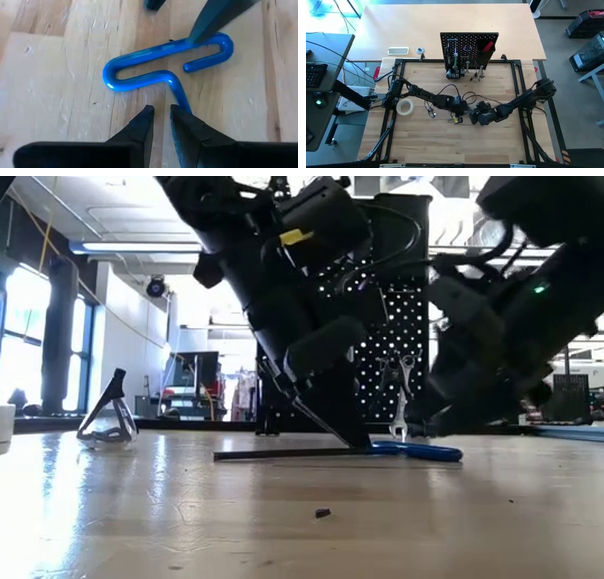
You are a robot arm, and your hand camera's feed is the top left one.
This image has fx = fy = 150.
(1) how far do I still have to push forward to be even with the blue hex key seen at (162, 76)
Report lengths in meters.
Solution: 0.012 m
